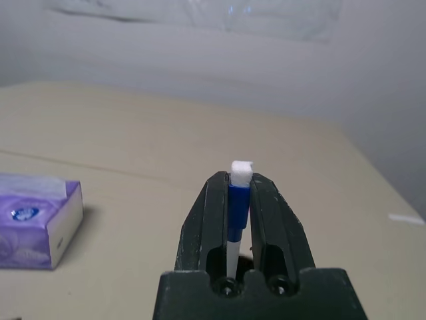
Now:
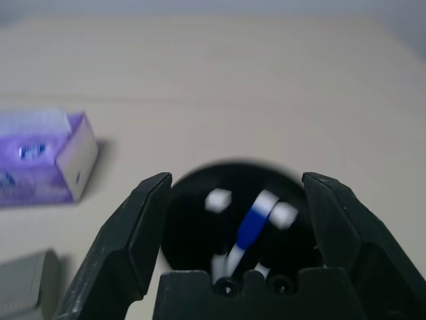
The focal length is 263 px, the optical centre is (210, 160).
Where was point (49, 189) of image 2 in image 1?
[30, 253]
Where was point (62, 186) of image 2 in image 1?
[44, 250]
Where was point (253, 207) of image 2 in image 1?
hidden
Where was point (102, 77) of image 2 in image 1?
[96, 147]
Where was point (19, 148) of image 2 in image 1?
[13, 208]
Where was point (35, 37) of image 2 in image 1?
[39, 102]
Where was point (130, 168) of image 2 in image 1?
[112, 239]
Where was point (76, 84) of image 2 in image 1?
[70, 151]
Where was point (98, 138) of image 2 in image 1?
[85, 206]
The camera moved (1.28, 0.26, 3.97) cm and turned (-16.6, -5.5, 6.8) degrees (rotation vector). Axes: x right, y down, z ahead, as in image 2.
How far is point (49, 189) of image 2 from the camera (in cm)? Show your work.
Match in image 1: (30, 253)
Lens distortion: small
With the camera's turn undone = (30, 253) rotated by (16.6, 5.5, -6.8) degrees = (81, 187)
Shift in x = 81 − 49 = 32 px
Pixels from centre = 81 − 210 = -129 px
Depth = (focal length × move right − pixels from centre × move ahead) / shift = (263 × 1.28 − (-129) × 3.97) / 32 = (336.64 − (-512.13)) / 32 = 848.77 / 32 = 26.5 cm
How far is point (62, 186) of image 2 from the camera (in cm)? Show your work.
Match in image 1: (44, 250)
Lens distortion: small
With the camera's turn undone = (44, 250) rotated by (16.6, 5.5, -6.8) degrees = (92, 184)
Shift in x = 92 − 62 = 30 px
Pixels from centre = 92 − 210 = -118 px
Depth = (focal length × move right − pixels from centre × move ahead) / shift = (263 × 1.28 − (-118) × 3.97) / 30 = (336.64 − (-468.46)) / 30 = 805.1 / 30 = 26.8 cm
